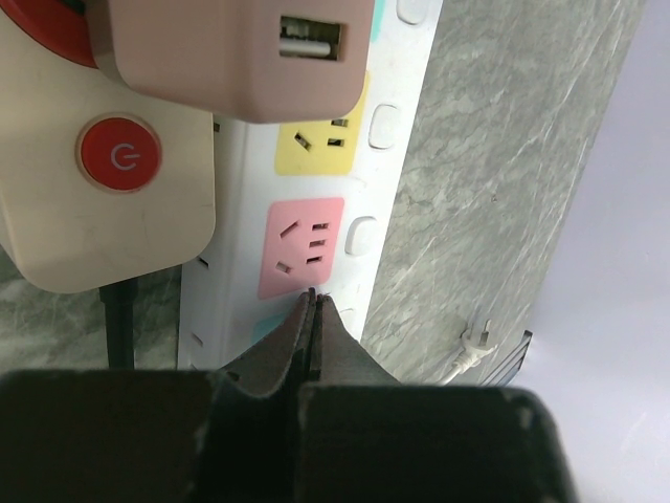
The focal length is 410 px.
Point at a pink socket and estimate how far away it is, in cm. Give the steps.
Pixel: (302, 249)
Opposite edges: (295, 291), (307, 199)
Size in the image = √((307 - 295)² + (291 - 199)²) = 93 px
Real size ≈ 3.3 cm
Distance = focal length × real size / size in the image = 410 × 3.3 / 93 = 14.5 cm
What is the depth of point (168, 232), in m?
0.103
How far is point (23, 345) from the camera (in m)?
0.116
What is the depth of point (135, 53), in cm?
6.1
